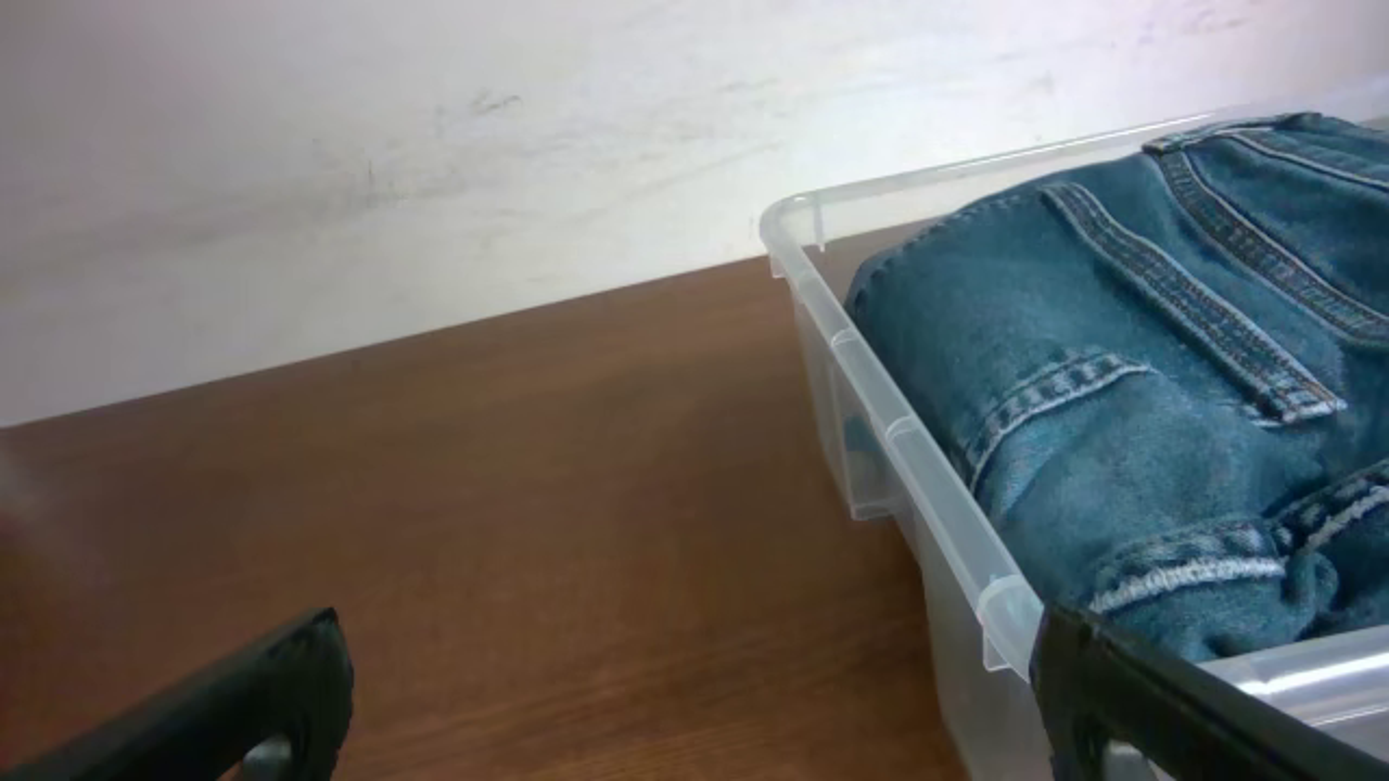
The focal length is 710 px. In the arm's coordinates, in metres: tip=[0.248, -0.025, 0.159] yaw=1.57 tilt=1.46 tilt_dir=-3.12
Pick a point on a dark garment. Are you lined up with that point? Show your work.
Dark garment: pixel (1125, 324)
Going straight down, the gripper lands: below the picture
Offset right in the picture ≈ 0.131 m
Offset up in the picture ≈ 0.138 m
Picture right, in the arm's axes = (cos(yaw), sin(yaw)) = (cos(1.57), sin(1.57)) = (0.001, 1.000)
Picture up, in the arm's axes = (-sin(yaw), cos(yaw)) = (-1.000, 0.001)
Move = offset right · picture right + offset up · picture up = 0.131 · (0.001, 1.000) + 0.138 · (-1.000, 0.001) = (-0.138, 0.131) m
Target = tip + move = (0.248, -0.025) + (-0.138, 0.131) = (0.110, 0.106) m
Distance to move = √((-0.138)² + 0.131²) = 0.190 m
Lined up (within 0.02 m)? 0.190 ≥ 0.02, so no
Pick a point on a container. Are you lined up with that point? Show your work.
Container: pixel (1318, 680)
Going straight down, the gripper lands: below the picture
Offset right in the picture ≈ 0.096 m
Offset up in the picture ≈ 0.008 m
Picture right, in the arm's axes = (cos(yaw), sin(yaw)) = (cos(1.57), sin(1.57)) = (0.001, 1.000)
Picture up, in the arm's axes = (-sin(yaw), cos(yaw)) = (-1.000, 0.001)
Move = offset right · picture right + offset up · picture up = 0.096 · (0.001, 1.000) + 0.008 · (-1.000, 0.001) = (-0.008, 0.096) m
Target = tip + move = (0.248, -0.025) + (-0.008, 0.096) = (0.240, 0.071) m
Distance to move = √((-0.008)² + 0.096²) = 0.096 m
Lined up (within 0.02 m)? 0.096 ≥ 0.02, so no
